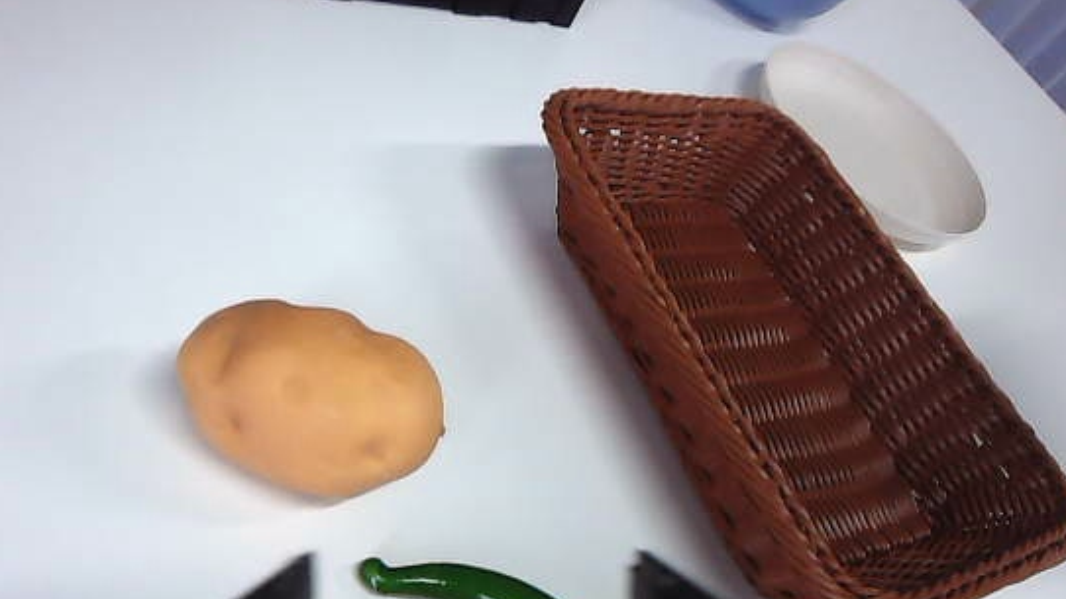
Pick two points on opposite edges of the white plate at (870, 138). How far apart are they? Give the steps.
Real size ~ 20.0 cm
Edge pixels: (782, 47), (966, 233)
Size in the image = sqrt((966 - 782)**2 + (233 - 47)**2) = 262 px
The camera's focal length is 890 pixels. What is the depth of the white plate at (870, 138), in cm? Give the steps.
Distance = focal length * real size / size in the image = 890 * 20.0 / 262 = 67.9 cm
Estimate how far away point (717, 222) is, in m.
0.517
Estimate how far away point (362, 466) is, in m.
0.298
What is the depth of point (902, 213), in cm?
65.9
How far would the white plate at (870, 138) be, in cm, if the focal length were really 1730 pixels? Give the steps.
Distance = focal length * real size / size in the image = 1730 * 20.0 / 262 = 132.1 cm
